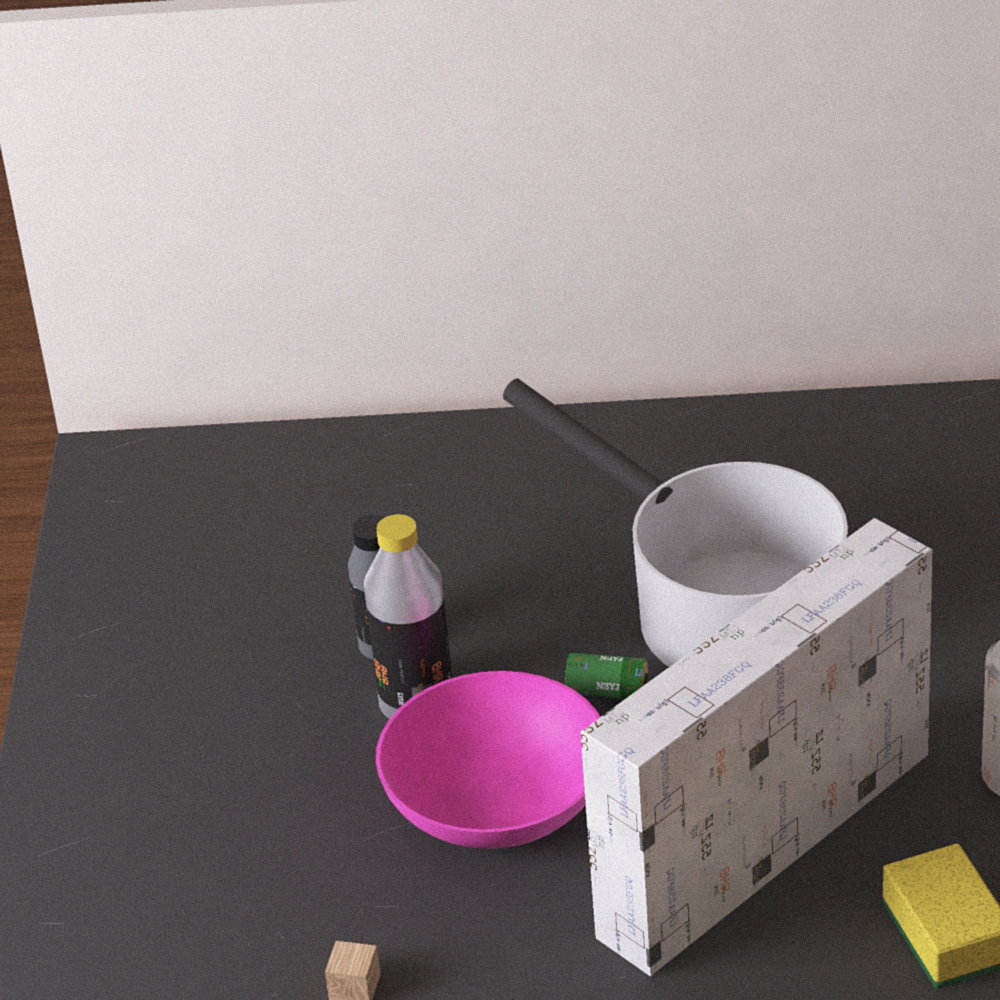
> How far does the pot at column 704, row 531 lie from the point of view of this shot, in cm? Leave out the unit.
256
> How far do you reckon the bowl at column 487, row 758 is from the pot at column 704, row 531, in cm? Leave out the unit.
29
> Depth reading at the spot at pixel column 730, row 875, in cm? Leave out the unit.
225
> Looking at this photo, what's the depth of the bowl at column 487, row 758, in cm? Leave out the unit.
241
